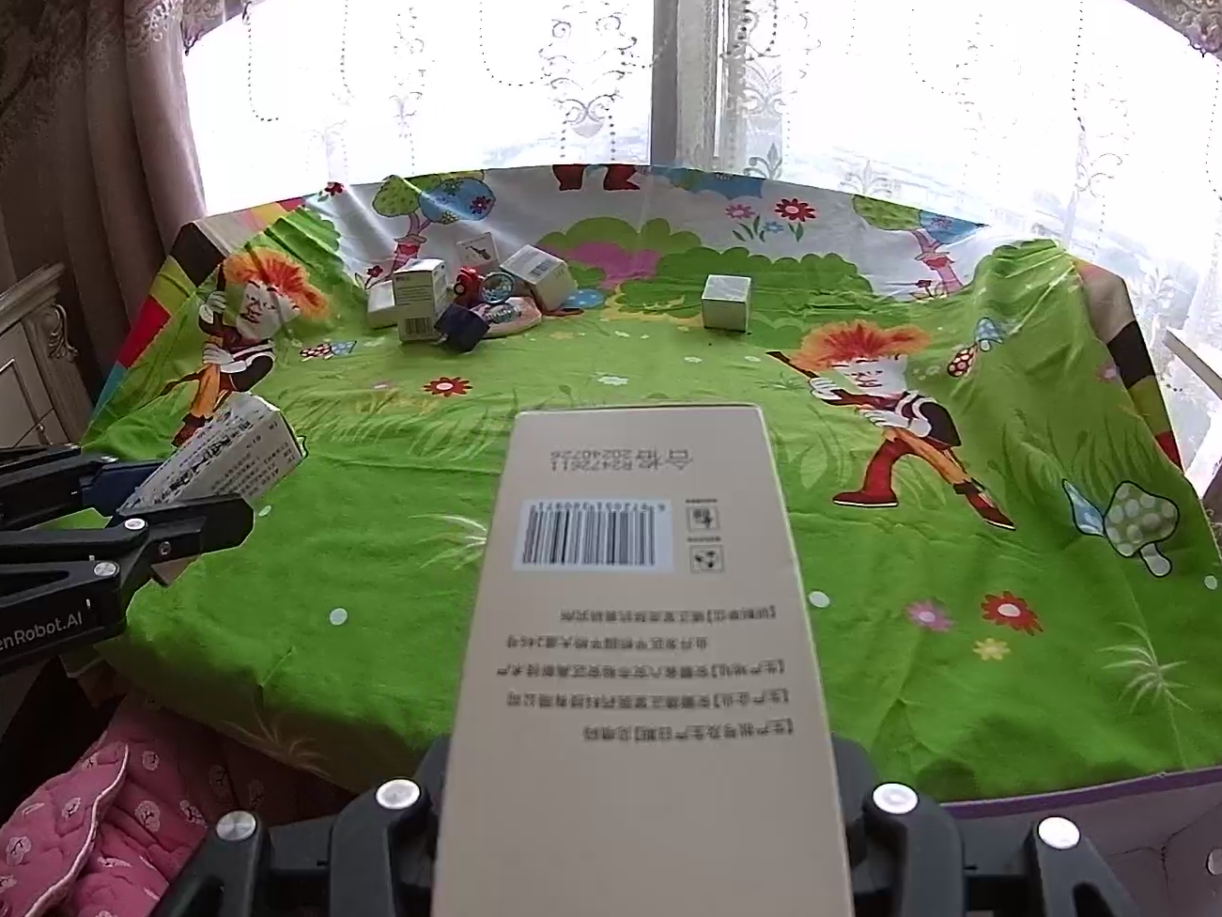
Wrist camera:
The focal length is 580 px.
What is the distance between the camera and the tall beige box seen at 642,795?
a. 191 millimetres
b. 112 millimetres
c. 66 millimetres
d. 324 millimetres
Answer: c. 66 millimetres
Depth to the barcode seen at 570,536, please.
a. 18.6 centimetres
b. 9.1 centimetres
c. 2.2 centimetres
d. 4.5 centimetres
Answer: b. 9.1 centimetres
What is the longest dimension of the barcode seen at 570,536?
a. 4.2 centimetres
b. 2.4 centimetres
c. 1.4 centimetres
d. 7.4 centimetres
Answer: b. 2.4 centimetres
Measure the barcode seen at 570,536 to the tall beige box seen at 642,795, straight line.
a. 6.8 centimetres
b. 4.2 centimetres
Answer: b. 4.2 centimetres
